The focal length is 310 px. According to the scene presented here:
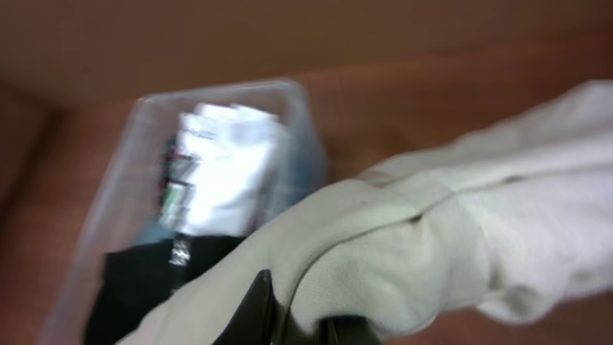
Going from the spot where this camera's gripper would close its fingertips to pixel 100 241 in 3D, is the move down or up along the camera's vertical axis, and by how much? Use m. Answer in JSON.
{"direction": "down", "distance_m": 0.058}

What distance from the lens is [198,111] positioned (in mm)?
403

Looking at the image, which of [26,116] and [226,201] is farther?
[26,116]

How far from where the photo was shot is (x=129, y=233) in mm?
433

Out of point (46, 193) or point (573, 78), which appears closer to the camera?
point (573, 78)

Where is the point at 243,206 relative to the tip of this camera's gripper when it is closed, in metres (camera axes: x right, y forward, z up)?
(-0.067, 0.253, -0.005)

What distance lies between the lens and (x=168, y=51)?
548 mm

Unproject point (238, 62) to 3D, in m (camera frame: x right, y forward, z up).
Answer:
(-0.116, 0.549, 0.192)

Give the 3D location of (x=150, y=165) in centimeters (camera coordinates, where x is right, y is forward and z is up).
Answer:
(-22.8, 46.3, 0.9)

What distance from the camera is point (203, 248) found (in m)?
0.34

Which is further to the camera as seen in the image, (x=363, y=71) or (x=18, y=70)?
(x=18, y=70)

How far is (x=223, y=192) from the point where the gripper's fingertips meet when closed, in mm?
278

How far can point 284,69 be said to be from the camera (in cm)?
54.3

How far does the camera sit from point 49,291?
0.60 meters

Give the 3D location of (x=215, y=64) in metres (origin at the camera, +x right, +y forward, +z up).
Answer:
(-0.162, 0.566, 0.194)

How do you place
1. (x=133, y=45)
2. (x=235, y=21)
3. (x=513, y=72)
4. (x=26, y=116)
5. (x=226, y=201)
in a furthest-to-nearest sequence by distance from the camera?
(x=26, y=116) → (x=133, y=45) → (x=235, y=21) → (x=513, y=72) → (x=226, y=201)

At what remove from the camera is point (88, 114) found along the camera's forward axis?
811 millimetres

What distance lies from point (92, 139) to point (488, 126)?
830 millimetres

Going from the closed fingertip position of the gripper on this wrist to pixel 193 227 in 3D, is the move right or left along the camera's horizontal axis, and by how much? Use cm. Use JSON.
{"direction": "left", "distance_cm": 13.1}

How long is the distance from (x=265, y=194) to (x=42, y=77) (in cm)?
69.8

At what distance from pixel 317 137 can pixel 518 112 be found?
0.26m

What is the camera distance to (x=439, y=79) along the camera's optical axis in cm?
43.0

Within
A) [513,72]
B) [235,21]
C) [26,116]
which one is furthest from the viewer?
[26,116]

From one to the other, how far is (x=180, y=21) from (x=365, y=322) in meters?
0.53

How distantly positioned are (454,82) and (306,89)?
225 mm

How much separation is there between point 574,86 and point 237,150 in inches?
15.61

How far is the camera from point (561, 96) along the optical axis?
356mm
